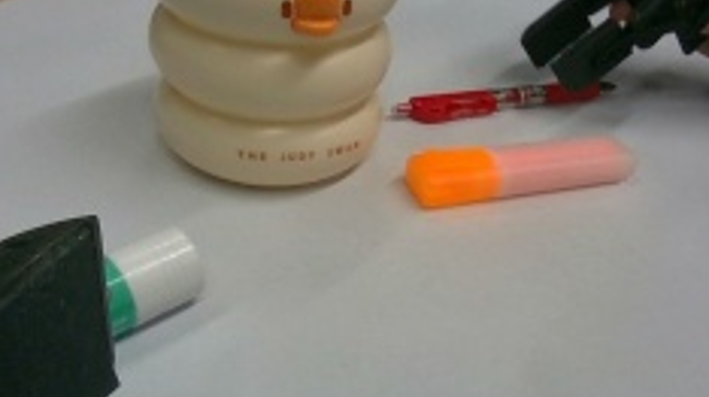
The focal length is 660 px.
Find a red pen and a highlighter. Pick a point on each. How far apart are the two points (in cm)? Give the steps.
Red pen: at (446, 104), depth ≈ 35.2 cm
Highlighter: at (471, 174), depth ≈ 28.9 cm
Gap across the image ≈ 4.2 cm
Depth gap = 35.2 - 28.9 = 6.3 cm
Straight-line distance = √(gap across the image² + depth gap²) = √(4.2² + 6.3²) = 7.6 cm
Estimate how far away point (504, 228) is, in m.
0.284
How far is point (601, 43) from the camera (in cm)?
34.2
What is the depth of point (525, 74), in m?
0.416
